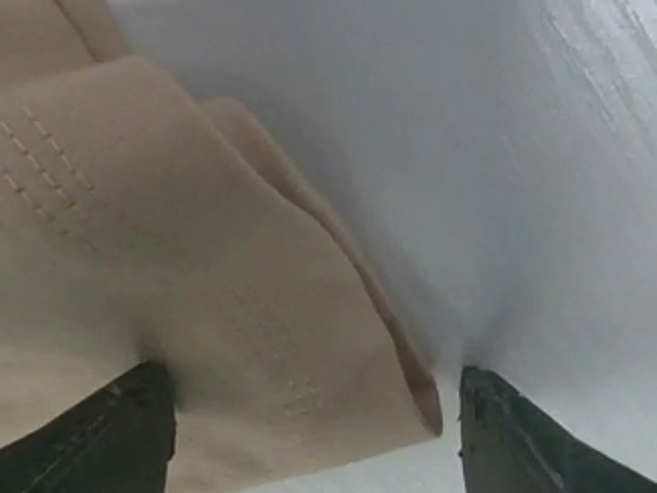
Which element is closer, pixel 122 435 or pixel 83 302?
pixel 122 435

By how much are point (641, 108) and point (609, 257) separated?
0.024 m

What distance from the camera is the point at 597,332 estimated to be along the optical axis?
14.1 cm

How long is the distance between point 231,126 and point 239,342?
0.116 ft

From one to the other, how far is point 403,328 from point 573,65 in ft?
0.162

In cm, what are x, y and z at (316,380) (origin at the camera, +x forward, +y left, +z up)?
(14.1, 0.2, -2.2)

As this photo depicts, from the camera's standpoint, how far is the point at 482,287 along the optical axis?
13.8cm

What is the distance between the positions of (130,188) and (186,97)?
16 millimetres

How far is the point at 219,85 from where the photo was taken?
12.4 cm

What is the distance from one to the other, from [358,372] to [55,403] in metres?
0.053

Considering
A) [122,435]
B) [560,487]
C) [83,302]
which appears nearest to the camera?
[560,487]

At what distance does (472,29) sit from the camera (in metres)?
0.118

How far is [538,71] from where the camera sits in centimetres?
12.0

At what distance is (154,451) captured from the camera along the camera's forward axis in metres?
0.133

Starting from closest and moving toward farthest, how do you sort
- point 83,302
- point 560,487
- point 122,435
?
point 560,487
point 122,435
point 83,302

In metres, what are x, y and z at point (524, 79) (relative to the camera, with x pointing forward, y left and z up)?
(0.121, -0.027, 0.023)

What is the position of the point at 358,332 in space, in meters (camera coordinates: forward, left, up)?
(0.136, -0.005, -0.014)

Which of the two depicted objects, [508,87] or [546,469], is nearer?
[546,469]

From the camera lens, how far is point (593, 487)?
0.088m

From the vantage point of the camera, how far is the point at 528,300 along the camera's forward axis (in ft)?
0.455

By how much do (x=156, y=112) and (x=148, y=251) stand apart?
0.86 inches

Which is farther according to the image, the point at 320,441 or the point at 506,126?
the point at 320,441

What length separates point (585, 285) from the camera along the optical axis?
137 millimetres
